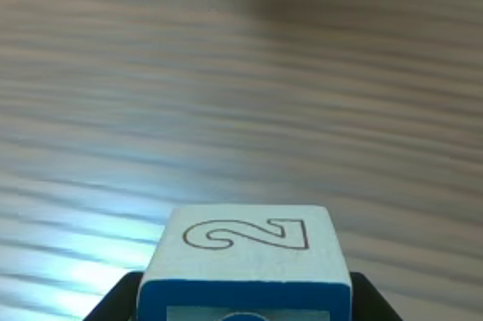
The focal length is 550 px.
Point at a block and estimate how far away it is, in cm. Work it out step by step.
Pixel: (246, 293)
Edge pixels: (138, 307), (350, 307)
Span in pixels = 350 - 138 = 212 px
Actual span ~ 2.9 cm
Distance from the camera = focal length * actual span / span in pixels = 550 * 2.9 / 212 = 7.5 cm
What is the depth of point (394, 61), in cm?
19.7
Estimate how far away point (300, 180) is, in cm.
20.1
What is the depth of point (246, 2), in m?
0.195
